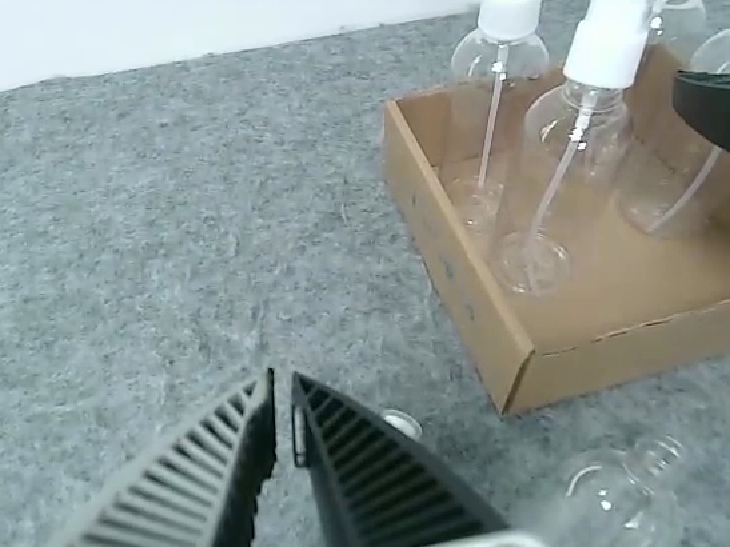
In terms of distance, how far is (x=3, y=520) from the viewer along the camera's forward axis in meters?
0.214

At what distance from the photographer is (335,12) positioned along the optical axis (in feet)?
1.295

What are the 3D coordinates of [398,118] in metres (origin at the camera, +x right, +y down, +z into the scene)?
(0.015, -0.068, 0.266)

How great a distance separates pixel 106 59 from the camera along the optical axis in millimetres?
382

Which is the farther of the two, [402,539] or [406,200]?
[406,200]

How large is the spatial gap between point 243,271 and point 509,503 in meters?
0.146

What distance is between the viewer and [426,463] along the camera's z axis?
0.317ft

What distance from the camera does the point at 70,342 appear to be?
254 millimetres

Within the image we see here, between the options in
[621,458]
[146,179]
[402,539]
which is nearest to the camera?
[402,539]

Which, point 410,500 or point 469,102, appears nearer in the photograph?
point 410,500

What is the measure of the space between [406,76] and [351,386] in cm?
18.7

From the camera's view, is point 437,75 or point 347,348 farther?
point 437,75

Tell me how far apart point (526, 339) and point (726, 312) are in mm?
76

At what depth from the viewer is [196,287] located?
267 millimetres

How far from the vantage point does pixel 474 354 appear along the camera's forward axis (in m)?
0.241

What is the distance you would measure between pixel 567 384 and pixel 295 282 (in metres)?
0.120

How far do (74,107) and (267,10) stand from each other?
0.446ft

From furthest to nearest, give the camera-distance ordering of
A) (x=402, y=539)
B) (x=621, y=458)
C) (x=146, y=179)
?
(x=146, y=179)
(x=621, y=458)
(x=402, y=539)

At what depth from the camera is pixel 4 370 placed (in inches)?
9.72

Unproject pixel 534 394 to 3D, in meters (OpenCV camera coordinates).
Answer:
(0.062, 0.044, 0.221)

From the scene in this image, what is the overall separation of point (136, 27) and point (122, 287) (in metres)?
0.199

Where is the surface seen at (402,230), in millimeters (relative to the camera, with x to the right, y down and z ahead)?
(17, -20, 281)

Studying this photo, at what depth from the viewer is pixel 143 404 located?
9.32 inches
